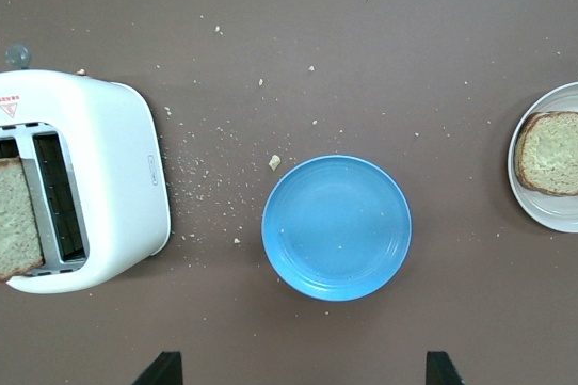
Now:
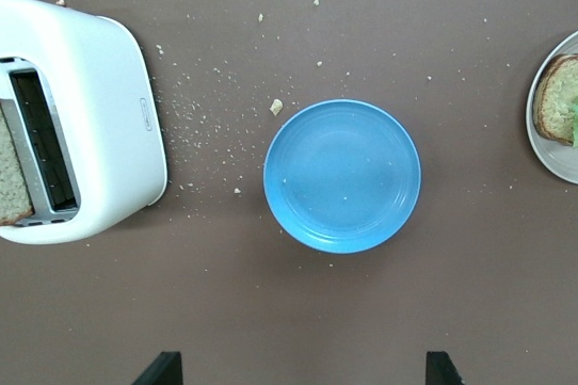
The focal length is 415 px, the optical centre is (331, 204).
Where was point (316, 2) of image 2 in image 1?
[311, 68]
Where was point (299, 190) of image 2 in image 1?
[295, 240]
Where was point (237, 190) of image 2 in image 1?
[236, 240]
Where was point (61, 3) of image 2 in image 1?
[81, 73]
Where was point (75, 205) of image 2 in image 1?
[83, 255]
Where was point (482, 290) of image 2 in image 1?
[476, 337]
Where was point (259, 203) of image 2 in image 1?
[257, 252]
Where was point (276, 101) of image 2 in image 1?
[275, 157]
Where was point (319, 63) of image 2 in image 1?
[314, 122]
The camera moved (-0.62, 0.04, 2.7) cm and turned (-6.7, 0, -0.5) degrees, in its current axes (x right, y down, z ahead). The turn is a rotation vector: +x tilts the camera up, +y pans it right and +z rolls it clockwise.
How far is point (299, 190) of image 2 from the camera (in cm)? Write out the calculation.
Match in image 1: (295, 240)
Lens distortion: small
With the camera's turn undone = (295, 240) rotated by (6.7, 0, 0.5) degrees = (295, 191)
Shift in x = 295 − 299 = -4 px, too small to triangulate
Estimated depth ≈ 54.5 cm
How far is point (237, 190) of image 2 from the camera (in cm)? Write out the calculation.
Match in image 1: (236, 240)
Lens distortion: small
With the camera's turn undone = (236, 240) rotated by (6.7, 0, 0.5) degrees = (236, 191)
Shift in x = 236 − 237 = -1 px, too small to triangulate
Estimated depth ≈ 55.0 cm
